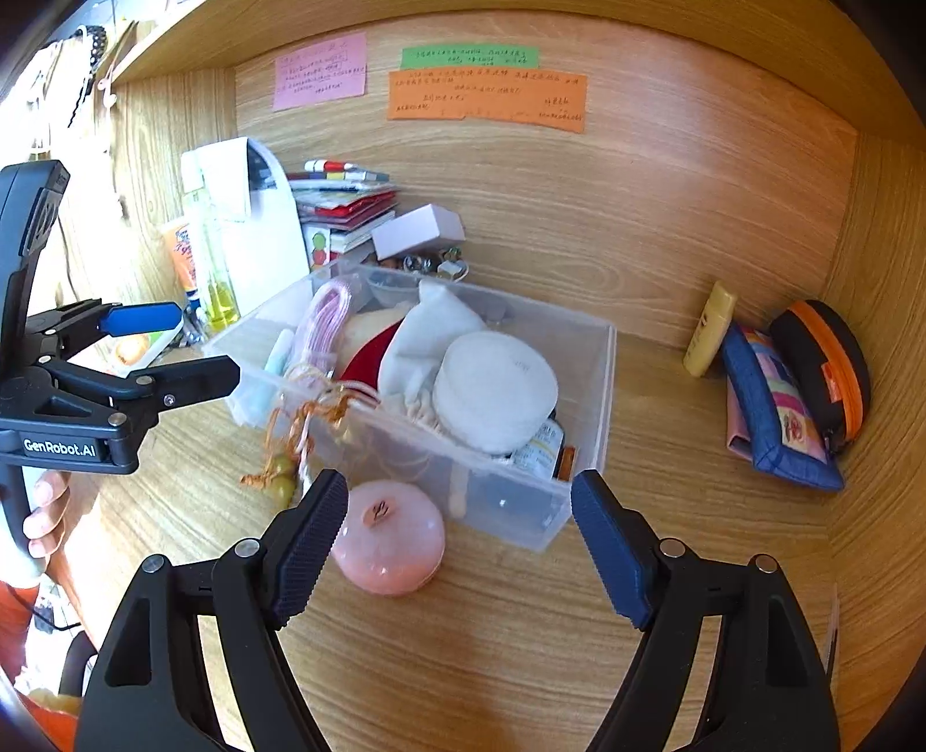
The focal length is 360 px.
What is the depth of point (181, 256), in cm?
33.5
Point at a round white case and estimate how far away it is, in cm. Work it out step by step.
Location: (498, 394)
Endpoints: (443, 358), (540, 425)
Apparent size = sqrt((540 - 443)^2 + (425 - 358)^2) = 118 px
Real size: about 6.2 cm
Distance from the camera = focal length * real size / apparent size = 360 * 6.2 / 118 = 18.9 cm
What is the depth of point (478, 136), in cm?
30.1
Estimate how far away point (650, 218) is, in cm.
29.3
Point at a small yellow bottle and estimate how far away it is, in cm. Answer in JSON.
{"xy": [709, 330], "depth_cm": 28.8}
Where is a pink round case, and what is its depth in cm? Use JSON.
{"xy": [394, 538], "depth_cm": 15.5}
